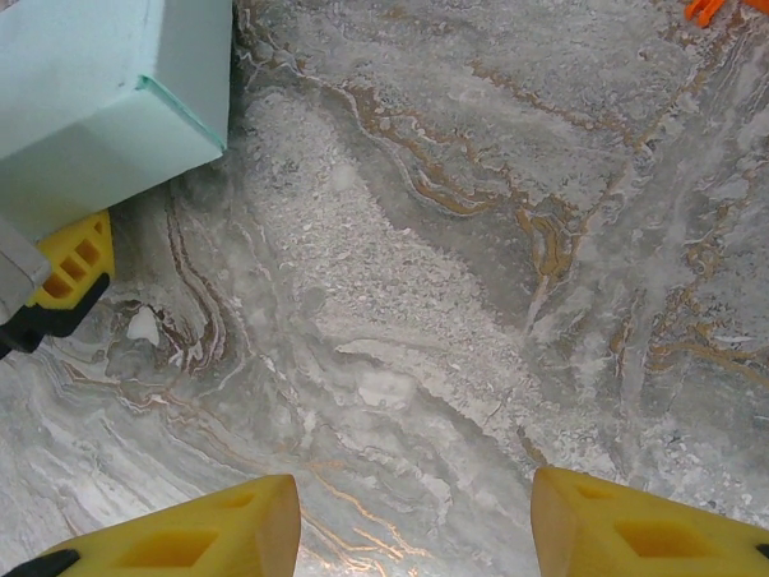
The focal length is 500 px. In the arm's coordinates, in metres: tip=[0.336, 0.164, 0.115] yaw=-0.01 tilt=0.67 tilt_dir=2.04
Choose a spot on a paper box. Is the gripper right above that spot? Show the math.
Paper box: at (103, 89)
Going straight down, the gripper lands at: (505, 436)
Gap right in the image ≈ -0.125 m
Gap up in the image ≈ 0.126 m
Image right, in the arm's axes = (cos(yaw), sin(yaw)) = (cos(-0.01), sin(-0.01)) = (1.000, -0.010)
Image up, in the arm's axes = (-sin(yaw), cos(yaw)) = (0.010, 1.000)
Move = gap right × image right + gap up × image up = -0.125 × (1.000, -0.010) + 0.126 × (0.010, 1.000) = (-0.124, 0.127) m
Goal = tip + move = (0.336, 0.164) + (-0.124, 0.127) = (0.212, 0.291) m
Distance to move = √((-0.124)² + 0.127²) = 0.177 m
Lined up (within 0.02 m)? 0.177 ≥ 0.02, so no
